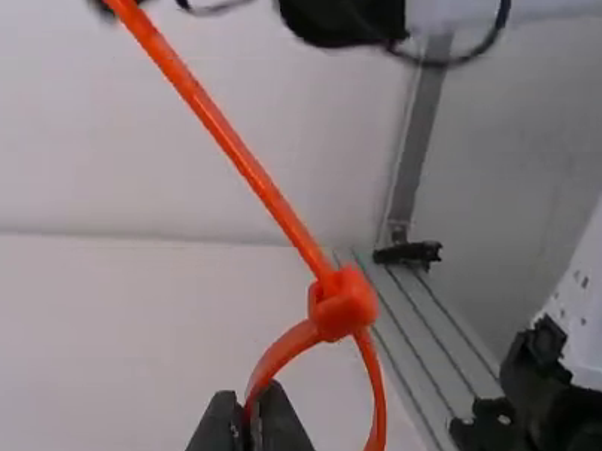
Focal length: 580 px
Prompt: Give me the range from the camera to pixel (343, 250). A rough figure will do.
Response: Roughly 99 cm.

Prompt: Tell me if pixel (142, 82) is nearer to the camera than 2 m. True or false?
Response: True

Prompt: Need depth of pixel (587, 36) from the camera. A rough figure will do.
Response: Maybe 96 cm.

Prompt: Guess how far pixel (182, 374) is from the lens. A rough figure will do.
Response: Looks like 66 cm.

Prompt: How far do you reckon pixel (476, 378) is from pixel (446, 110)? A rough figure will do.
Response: Close to 46 cm.

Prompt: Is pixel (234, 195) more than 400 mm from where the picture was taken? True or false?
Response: True

